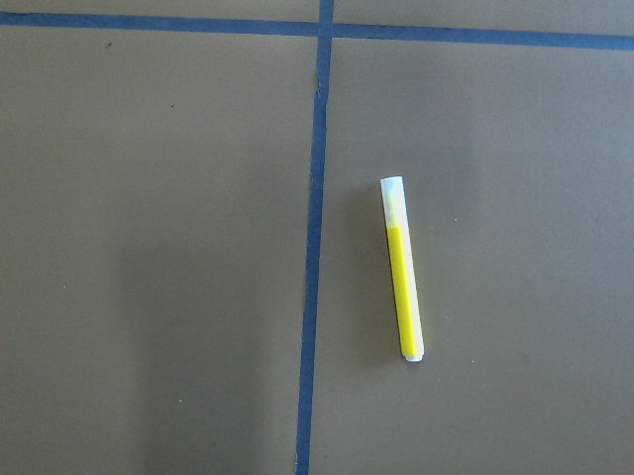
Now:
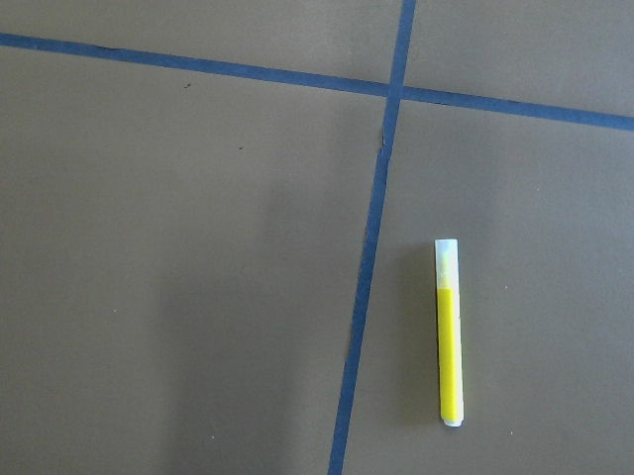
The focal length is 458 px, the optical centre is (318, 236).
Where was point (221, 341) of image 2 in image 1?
[177, 305]
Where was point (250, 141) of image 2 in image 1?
[181, 97]
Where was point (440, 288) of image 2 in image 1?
[389, 227]
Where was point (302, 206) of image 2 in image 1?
[243, 159]
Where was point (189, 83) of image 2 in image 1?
[110, 42]
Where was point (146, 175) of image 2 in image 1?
[77, 145]
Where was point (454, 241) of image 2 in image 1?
[399, 179]
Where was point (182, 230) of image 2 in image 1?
[123, 197]
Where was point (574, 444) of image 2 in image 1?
[533, 365]
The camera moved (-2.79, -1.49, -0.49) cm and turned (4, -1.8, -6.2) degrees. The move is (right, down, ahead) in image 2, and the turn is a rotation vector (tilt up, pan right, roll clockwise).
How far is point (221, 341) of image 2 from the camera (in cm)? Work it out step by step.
Match in image 1: (177, 305)
Lens distortion: small
Corrected for the turn = (177, 305) rotated by (-4, 1.8, 6.2) degrees = (183, 322)
Shift in x = 183 − 221 = -38 px
Pixels from centre = 183 − 318 = -135 px
Depth = (focal length × move right − pixels from centre × move ahead) ÷ shift = (458 × (-2.79) − (-135) × (-0.49)) ÷ (-38) = (-1277.82 − 66.15) ÷ (-38) = -1343.97 ÷ (-38) = 35.4 cm
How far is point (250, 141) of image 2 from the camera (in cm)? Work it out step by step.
Match in image 1: (181, 97)
Lens distortion: small
Corrected for the turn = (181, 97) rotated by (-4, 1.8, 6.2) degrees = (213, 119)
Shift in x = 213 − 250 = -37 px
Pixels from centre = 213 − 318 = -105 px
Depth = (focal length × move right − pixels from centre × move ahead) ÷ shift = (458 × (-2.79) − (-105) × (-0.49)) ÷ (-37) = (-1277.82 − 51.45) ÷ (-37) = -1329.27 ÷ (-37) = 35.9 cm
